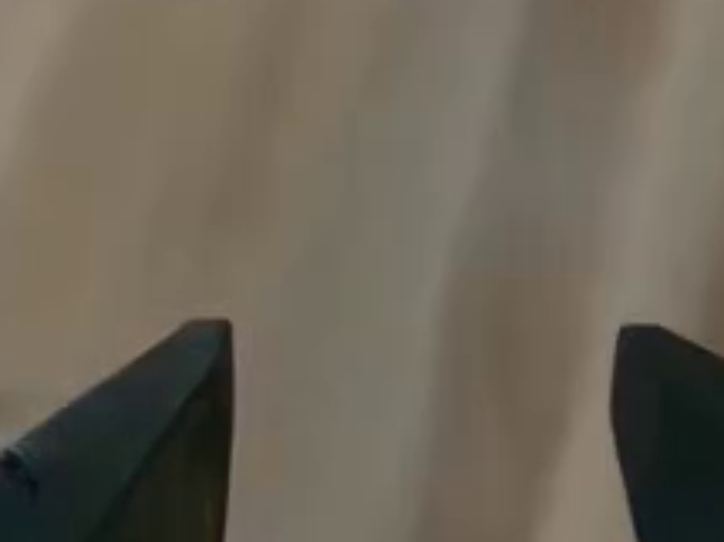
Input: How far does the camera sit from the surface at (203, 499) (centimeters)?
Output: 9.2 centimeters
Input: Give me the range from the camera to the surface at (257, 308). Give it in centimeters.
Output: 30.4 centimeters
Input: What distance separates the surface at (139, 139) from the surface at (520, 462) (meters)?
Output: 0.140 meters
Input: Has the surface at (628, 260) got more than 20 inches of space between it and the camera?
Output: no
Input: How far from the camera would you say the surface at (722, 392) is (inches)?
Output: 3.5 inches
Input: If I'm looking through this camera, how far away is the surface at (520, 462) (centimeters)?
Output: 29.6 centimeters
